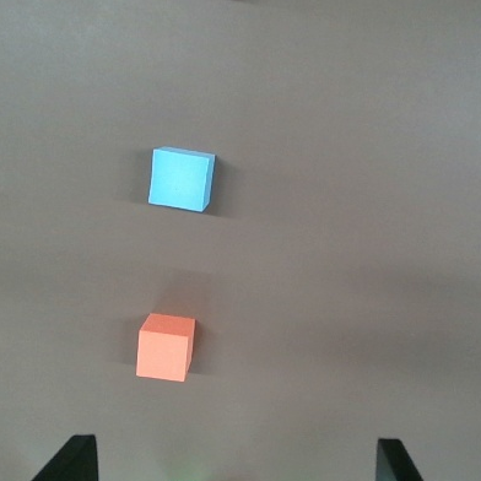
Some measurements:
Getting the TCP in line with the blue block @ x=180, y=180 takes 8.6 cm left and 12.1 cm up.
The distance from the camera to the blue block @ x=180, y=180 is 51.6 cm.
For alignment with the orange block @ x=165, y=350, the direction of travel is left.
The picture puts the orange block @ x=165, y=350 at a depth of 58.0 cm.
